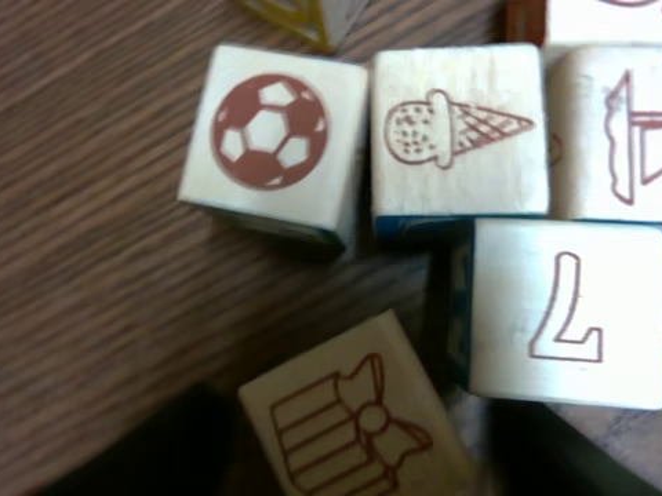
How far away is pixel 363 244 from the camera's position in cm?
10.6

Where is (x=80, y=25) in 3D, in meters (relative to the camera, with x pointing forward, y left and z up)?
(0.123, 0.068, 0.060)

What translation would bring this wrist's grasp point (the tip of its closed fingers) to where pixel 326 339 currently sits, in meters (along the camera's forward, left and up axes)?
(0.009, 0.003, 0.013)

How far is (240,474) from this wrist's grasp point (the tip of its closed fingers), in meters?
0.030

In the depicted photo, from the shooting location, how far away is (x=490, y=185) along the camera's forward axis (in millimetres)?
73

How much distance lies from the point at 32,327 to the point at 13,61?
72mm

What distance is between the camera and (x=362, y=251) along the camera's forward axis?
0.105 meters

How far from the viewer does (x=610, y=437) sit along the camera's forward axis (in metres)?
0.094

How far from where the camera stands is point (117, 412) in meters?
0.109

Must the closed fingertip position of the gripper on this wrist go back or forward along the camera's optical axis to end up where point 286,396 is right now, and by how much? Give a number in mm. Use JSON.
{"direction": "back", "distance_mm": 21}

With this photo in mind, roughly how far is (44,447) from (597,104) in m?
0.140

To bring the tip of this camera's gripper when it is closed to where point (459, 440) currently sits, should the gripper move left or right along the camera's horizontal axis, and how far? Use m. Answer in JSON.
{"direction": "right", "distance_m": 0.019}

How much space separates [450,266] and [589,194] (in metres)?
0.036

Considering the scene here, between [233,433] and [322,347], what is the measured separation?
4.4 centimetres

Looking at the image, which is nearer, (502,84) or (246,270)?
(502,84)

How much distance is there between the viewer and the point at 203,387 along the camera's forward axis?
0.093 meters

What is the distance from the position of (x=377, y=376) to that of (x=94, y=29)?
0.386ft

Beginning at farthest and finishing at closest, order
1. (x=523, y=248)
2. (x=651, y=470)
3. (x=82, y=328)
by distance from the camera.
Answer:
1. (x=82, y=328)
2. (x=651, y=470)
3. (x=523, y=248)

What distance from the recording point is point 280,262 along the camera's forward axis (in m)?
0.108

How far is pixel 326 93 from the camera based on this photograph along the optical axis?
0.079 m

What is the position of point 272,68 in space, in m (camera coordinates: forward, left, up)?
(0.081, 0.010, 0.032)

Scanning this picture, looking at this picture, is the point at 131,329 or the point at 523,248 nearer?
the point at 523,248

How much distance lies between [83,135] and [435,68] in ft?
0.303

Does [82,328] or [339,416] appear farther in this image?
[82,328]

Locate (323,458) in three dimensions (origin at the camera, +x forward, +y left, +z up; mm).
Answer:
(72, 1, -34)

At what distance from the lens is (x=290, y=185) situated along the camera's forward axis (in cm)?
7.8

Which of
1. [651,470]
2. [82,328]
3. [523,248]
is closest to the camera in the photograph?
[523,248]
